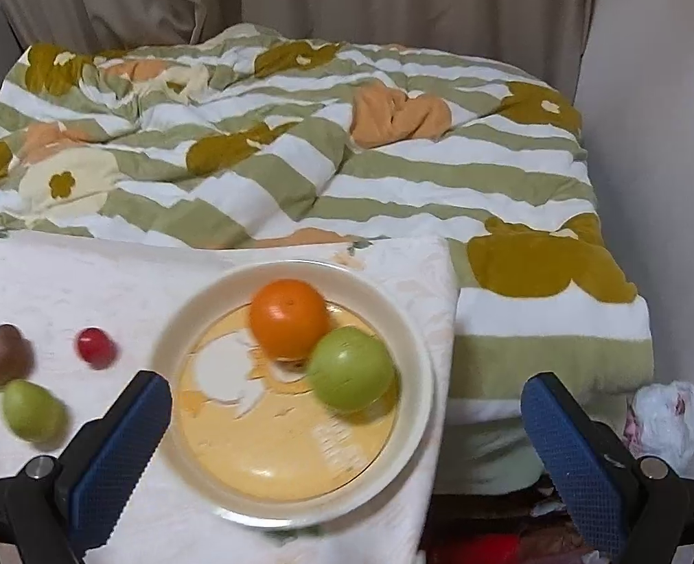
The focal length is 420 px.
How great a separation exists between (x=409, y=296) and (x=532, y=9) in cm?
120.2

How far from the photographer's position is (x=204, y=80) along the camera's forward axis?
96.6 cm

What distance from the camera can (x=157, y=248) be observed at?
40.8 centimetres

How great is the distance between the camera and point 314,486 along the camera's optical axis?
0.247 meters

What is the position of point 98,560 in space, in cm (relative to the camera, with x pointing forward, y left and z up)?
(20.9, 17.2, -19.9)

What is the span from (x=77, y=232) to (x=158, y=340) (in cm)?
53.8

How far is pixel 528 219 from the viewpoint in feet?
2.093

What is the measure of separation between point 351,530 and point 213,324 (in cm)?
18.6

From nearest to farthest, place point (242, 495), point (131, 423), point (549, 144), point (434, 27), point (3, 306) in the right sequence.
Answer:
point (131, 423) < point (242, 495) < point (3, 306) < point (549, 144) < point (434, 27)

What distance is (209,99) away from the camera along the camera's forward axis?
3.110 feet

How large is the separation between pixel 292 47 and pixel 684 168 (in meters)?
1.034

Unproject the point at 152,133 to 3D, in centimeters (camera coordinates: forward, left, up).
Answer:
(83.6, 44.1, 33.1)

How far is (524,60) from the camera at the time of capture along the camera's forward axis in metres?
1.154

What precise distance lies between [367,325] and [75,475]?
0.264 metres

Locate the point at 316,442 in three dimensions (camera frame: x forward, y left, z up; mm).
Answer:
(266, 20, -107)

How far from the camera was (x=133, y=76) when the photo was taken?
0.944m

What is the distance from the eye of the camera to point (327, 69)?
98.1 cm

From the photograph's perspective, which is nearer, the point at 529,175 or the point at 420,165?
the point at 529,175

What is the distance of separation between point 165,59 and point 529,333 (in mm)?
1190

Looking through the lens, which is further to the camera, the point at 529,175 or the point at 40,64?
the point at 40,64

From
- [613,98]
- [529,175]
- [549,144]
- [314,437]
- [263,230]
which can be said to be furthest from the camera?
[613,98]

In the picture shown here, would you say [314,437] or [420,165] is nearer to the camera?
[314,437]

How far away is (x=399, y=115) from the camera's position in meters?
0.799
